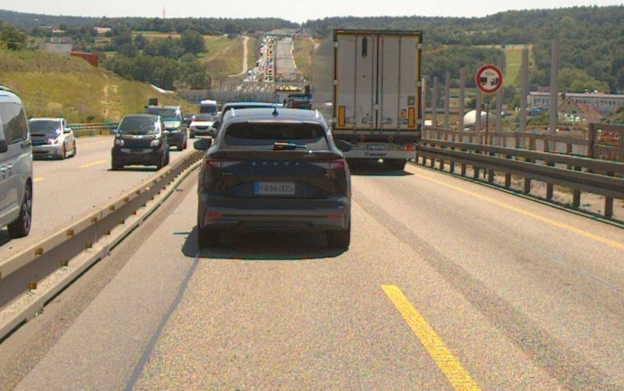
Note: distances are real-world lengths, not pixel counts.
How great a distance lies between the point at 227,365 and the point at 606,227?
454 inches

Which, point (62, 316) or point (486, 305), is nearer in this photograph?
point (62, 316)

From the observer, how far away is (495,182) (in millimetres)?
29461

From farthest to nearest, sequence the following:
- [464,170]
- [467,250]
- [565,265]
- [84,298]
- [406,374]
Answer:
[464,170]
[467,250]
[565,265]
[84,298]
[406,374]

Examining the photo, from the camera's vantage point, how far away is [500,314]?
9.58 meters

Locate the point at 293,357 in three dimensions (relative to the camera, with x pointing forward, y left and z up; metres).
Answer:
(7.84, 0.12, -0.99)

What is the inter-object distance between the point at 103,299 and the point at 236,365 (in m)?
2.80

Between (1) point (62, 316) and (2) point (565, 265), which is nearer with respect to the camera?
(1) point (62, 316)

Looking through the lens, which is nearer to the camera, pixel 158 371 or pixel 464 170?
pixel 158 371

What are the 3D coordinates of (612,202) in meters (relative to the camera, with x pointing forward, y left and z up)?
(20.36, -5.07, -0.11)

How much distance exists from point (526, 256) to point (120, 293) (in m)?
5.39

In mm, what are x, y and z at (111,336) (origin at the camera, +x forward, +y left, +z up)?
(8464, 1403, -934)

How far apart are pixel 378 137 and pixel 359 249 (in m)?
20.6

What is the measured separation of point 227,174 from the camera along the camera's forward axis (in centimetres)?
1319

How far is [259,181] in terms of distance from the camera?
13.1 metres

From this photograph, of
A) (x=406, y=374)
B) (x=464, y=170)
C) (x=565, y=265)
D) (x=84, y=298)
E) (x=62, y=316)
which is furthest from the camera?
(x=464, y=170)

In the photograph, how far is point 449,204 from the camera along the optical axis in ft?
72.9

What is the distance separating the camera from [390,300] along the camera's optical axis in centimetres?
1033

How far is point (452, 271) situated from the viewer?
12.4 m

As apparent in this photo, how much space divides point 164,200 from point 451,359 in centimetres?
1435

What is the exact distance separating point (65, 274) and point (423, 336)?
3.58 meters

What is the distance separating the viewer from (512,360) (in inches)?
308

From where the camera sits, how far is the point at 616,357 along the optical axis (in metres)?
7.94
